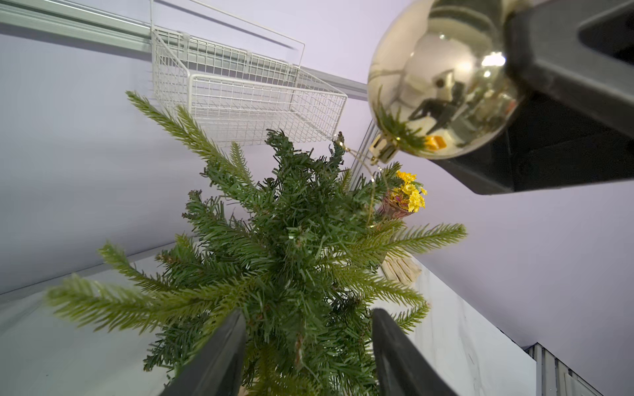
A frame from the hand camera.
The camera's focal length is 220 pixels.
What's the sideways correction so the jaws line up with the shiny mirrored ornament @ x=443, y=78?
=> About 1.7 inches to the right.
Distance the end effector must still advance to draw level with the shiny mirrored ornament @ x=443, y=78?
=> Around 0.8 inches forward.
